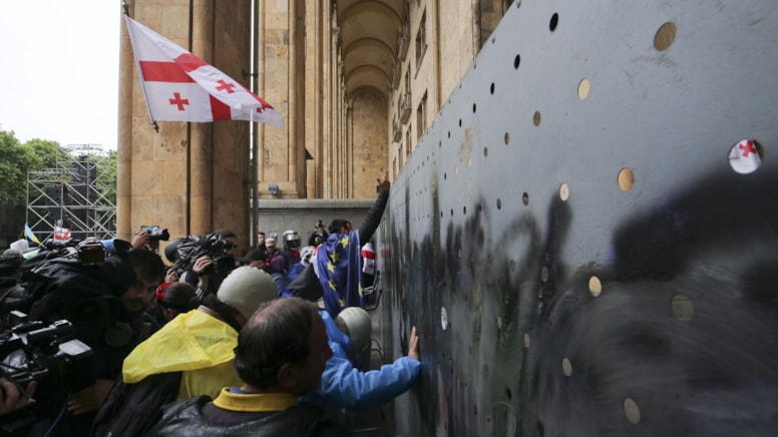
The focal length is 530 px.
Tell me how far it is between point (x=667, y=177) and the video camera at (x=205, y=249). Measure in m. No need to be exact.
Just about 3.2 metres.

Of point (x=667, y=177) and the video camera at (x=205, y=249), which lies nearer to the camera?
Point (x=667, y=177), by the look of it.

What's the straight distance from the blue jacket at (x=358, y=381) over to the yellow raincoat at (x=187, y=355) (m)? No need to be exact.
roughly 0.7 metres

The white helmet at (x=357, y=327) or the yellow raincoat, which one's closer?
the yellow raincoat

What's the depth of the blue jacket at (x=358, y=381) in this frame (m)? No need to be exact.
About 2.2 metres from the camera.

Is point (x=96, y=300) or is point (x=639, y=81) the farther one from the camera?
My answer is point (x=96, y=300).

